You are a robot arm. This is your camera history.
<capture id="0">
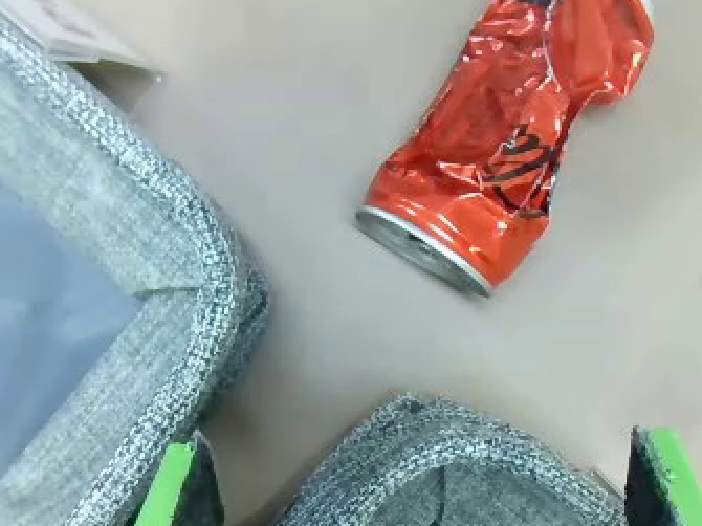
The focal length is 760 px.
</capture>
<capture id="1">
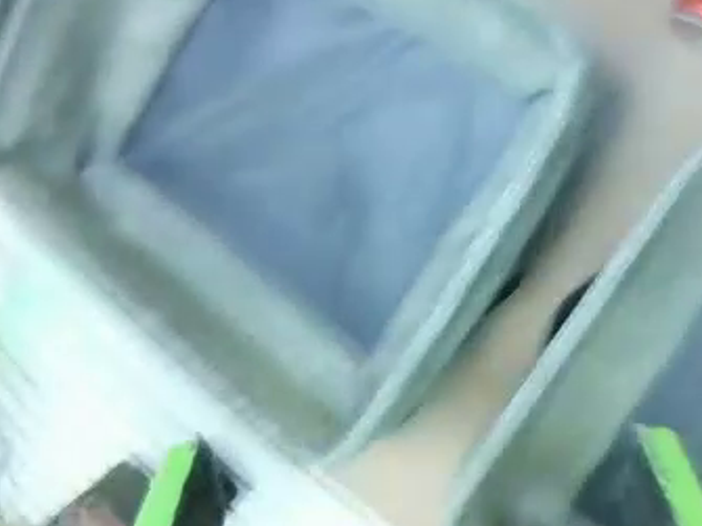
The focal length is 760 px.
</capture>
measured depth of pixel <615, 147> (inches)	13.4
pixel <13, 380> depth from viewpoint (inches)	29.0
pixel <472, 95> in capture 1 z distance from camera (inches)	14.3
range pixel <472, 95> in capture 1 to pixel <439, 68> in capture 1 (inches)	0.9
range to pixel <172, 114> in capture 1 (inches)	17.6
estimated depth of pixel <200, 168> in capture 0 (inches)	10.3
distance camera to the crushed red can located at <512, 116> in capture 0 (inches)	9.0
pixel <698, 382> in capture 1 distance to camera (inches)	12.3
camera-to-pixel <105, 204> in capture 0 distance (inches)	8.6
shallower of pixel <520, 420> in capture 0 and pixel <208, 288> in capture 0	pixel <208, 288> in capture 0
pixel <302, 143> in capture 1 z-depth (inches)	16.1
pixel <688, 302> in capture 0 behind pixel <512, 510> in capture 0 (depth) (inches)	1.5
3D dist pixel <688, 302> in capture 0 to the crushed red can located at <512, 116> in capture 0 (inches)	4.2
